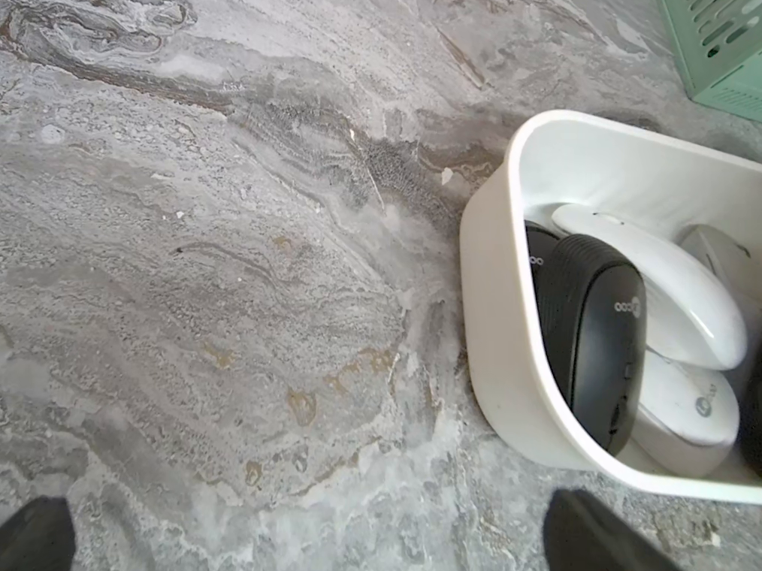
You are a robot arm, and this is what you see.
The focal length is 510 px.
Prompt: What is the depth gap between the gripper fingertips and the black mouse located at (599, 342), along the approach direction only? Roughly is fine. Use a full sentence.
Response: Moving straight along its axis, the tool tip reaches the level of the black mouse located at (599, 342) after 10 centimetres.

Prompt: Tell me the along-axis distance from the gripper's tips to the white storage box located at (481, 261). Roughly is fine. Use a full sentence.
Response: The forward offset of the white storage box located at (481, 261) from the gripper's fingertips along the tool axis is 14 centimetres.

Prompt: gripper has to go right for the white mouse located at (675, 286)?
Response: Yes

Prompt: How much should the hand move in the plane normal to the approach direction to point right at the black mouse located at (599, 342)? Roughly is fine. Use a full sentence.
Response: The in-plane displacement from the gripper axis to the black mouse located at (599, 342) amounts to 12 centimetres to the right and 5 centimetres down.

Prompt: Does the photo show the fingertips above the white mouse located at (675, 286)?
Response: No.

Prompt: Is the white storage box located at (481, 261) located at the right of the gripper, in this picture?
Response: Yes

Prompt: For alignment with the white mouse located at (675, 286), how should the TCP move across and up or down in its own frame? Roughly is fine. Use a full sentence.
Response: Aligning the claw with the white mouse located at (675, 286) in the gripper's own frame takes 18 centimetres to the right and 5 centimetres down.

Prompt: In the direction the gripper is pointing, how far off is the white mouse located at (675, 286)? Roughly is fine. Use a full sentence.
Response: The gripper's remaining advance to be level with the white mouse located at (675, 286) is 14 centimetres.

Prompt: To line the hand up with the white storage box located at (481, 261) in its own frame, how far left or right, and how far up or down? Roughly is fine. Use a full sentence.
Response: To center the white storage box located at (481, 261) on the tool axis, the gripper moves 8 centimetres to the right and 4 centimetres down.

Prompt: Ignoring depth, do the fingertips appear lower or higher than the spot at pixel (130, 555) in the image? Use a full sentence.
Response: The fingertips are higher in the image.

